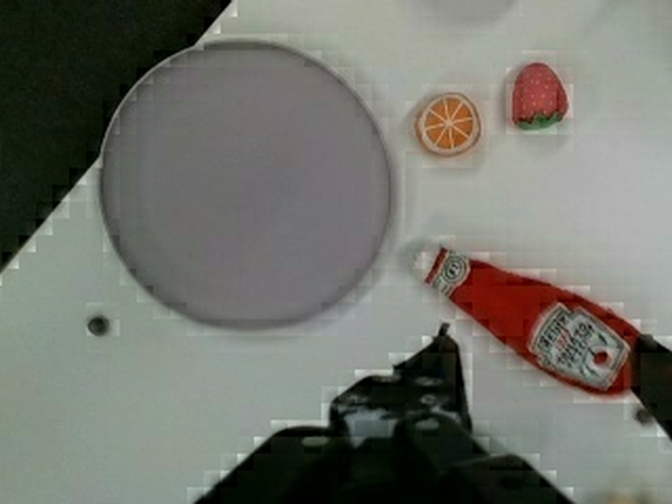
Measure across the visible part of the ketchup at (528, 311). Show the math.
Physical size ≈ 6.0 cm
Edges: (511, 348), (542, 281)
Size in the image = √((542 − 511)² + (348 − 281)²) = 74 px
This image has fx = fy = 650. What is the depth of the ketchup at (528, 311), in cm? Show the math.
Distance from the camera = focal length × physical size ÷ size in the image = 650 × 6.0 ÷ 74 = 52.7 cm
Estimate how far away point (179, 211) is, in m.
0.509
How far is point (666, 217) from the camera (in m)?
0.550
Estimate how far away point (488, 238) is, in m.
0.539
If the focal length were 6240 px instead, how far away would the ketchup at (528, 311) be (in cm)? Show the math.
Distance from the camera = focal length × physical size ÷ size in the image = 6240 × 6.0 ÷ 74 = 505.9 cm
